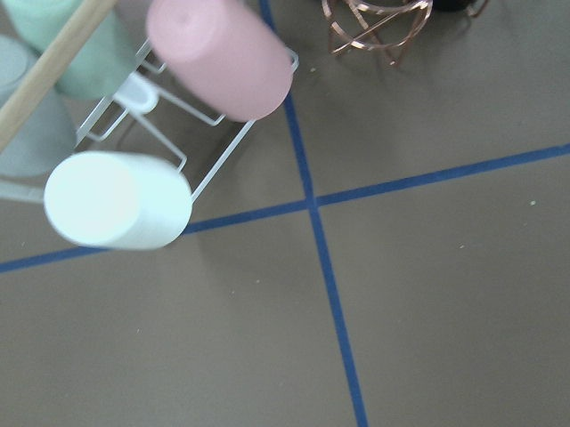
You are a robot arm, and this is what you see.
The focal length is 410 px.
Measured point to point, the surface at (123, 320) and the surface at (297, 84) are 28.7 centimeters apart.
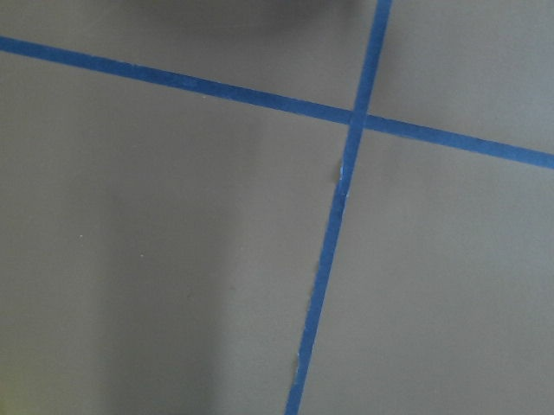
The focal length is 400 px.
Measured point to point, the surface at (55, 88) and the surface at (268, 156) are 15.5 centimeters apart.
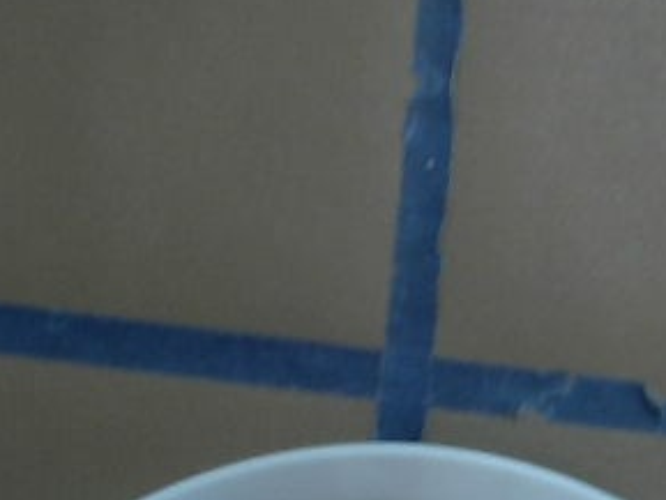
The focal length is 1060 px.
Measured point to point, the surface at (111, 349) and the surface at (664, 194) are 11.1 centimeters apart.
